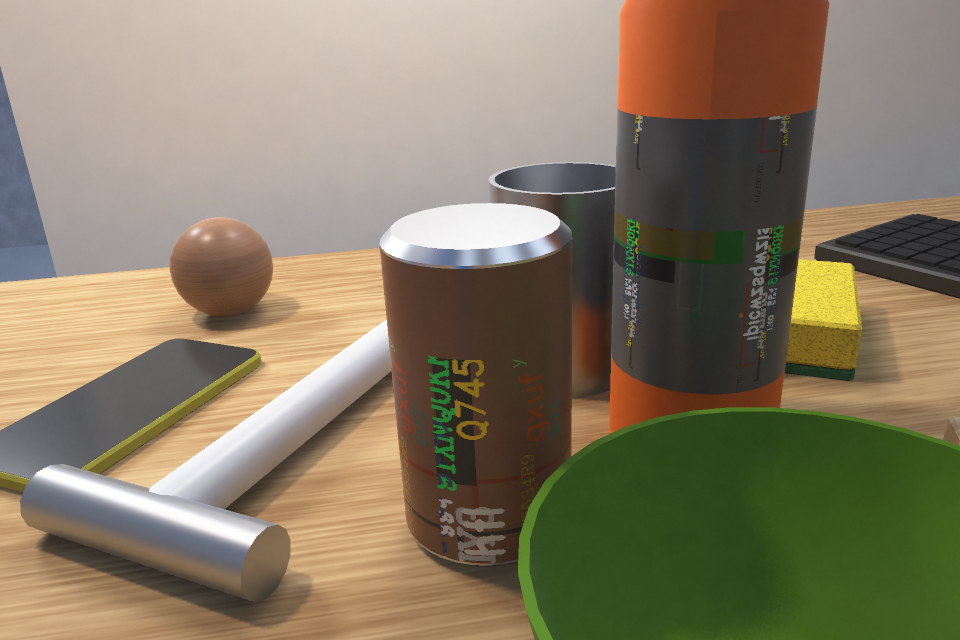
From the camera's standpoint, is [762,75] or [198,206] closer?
[762,75]

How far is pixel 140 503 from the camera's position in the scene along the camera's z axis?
0.283 metres

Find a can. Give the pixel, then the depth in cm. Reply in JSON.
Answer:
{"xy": [478, 370], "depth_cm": 24.6}

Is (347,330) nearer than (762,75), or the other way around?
(762,75)

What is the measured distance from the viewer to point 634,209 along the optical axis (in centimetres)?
30.4

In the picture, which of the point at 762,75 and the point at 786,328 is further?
the point at 786,328

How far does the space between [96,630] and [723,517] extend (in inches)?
8.60

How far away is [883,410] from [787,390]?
1.76 inches

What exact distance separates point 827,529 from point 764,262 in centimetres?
9.9

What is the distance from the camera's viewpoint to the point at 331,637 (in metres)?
0.253

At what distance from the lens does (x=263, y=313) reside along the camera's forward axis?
0.529 m

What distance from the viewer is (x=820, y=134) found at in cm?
84.7

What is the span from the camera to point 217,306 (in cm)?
50.1

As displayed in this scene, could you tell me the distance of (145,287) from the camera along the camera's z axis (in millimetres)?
591

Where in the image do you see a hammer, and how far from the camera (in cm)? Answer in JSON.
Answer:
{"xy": [213, 477], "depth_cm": 30.6}

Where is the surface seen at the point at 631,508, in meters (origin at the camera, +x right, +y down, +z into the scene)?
(0.051, 0.063, 0.257)

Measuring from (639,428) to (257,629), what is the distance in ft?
0.478

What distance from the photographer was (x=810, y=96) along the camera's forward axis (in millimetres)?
279

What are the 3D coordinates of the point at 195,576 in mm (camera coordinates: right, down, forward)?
(-99, 90, 267)
